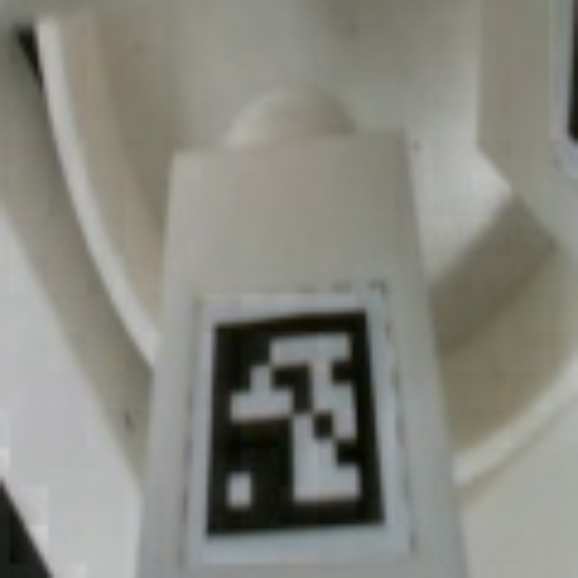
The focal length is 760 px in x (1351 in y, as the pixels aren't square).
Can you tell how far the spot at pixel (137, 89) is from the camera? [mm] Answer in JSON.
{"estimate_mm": 138}
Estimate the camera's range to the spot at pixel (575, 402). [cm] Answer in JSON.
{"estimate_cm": 12.7}
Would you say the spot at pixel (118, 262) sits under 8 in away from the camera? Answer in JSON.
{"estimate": true}
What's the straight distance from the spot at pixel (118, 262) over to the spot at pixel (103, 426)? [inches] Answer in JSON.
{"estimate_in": 0.7}
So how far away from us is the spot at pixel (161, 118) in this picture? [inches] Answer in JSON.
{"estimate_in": 5.5}
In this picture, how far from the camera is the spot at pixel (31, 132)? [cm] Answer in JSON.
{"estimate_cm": 13.6}
